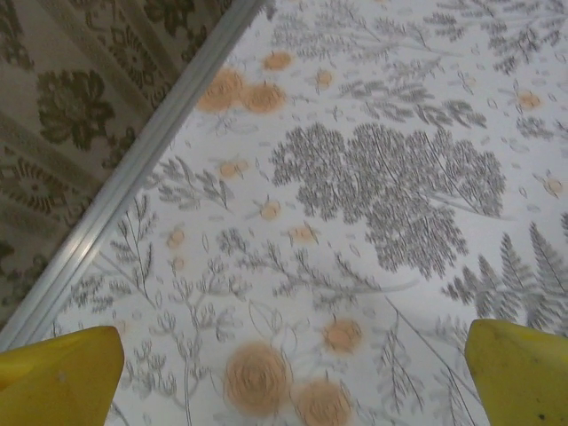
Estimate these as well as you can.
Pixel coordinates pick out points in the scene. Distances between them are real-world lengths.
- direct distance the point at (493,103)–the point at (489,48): 52 millimeters.
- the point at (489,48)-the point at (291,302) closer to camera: The point at (291,302).
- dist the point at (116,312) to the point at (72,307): 35 millimeters.
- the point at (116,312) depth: 230 millimeters.
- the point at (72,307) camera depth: 236 millimeters.
